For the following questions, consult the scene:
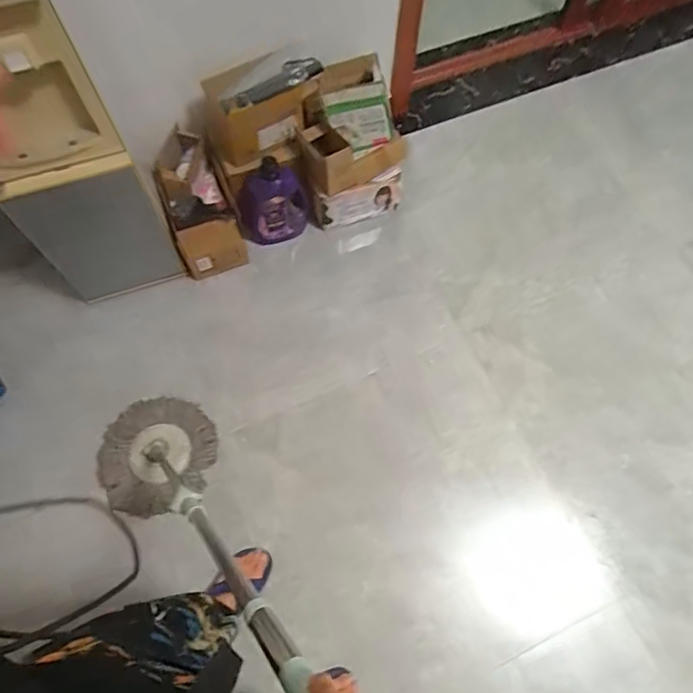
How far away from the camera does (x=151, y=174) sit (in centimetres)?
150.5

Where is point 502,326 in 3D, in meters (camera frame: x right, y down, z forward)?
(0.491, -0.062, 1.598)

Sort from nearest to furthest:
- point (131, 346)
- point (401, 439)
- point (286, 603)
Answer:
point (286, 603)
point (401, 439)
point (131, 346)

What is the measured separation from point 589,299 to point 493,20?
1223mm

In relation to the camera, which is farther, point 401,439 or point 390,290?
point 390,290

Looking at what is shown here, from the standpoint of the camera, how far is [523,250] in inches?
67.87

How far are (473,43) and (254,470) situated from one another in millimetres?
1827

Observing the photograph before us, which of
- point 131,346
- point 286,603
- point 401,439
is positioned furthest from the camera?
point 131,346

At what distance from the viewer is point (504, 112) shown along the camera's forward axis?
1960 mm

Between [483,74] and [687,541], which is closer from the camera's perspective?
[687,541]

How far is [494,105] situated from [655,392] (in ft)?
3.957

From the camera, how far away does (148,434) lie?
4.665 ft

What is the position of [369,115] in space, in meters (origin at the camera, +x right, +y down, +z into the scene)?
(0.065, -0.645, 1.421)

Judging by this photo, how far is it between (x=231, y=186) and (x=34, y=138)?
0.510 metres

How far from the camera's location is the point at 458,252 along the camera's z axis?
1732mm

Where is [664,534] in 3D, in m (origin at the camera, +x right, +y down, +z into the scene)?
(0.842, 0.497, 1.346)

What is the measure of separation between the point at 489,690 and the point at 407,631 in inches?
9.69

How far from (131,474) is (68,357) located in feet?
1.519

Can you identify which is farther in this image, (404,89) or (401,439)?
(404,89)

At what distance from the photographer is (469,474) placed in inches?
56.04

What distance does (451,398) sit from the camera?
149.7 centimetres

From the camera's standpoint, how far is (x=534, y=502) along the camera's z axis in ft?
4.531

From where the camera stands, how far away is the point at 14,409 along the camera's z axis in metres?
1.583
